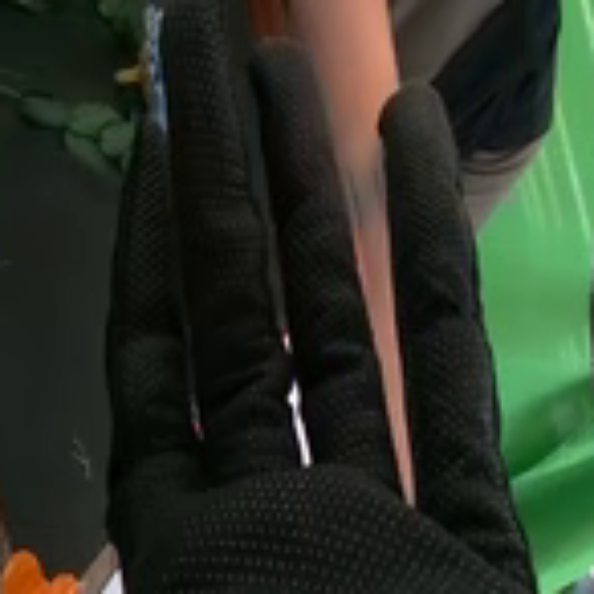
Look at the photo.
Seen from the camera, the spot at (282, 18) lies further off than the spot at (2, 307) by about 32.4 cm.
Comparing the spot at (67, 221) and the spot at (547, 168), the more distant object is the spot at (547, 168).
Comparing the spot at (526, 453) and the spot at (10, 417), the smaller distance from the camera belongs to the spot at (10, 417).
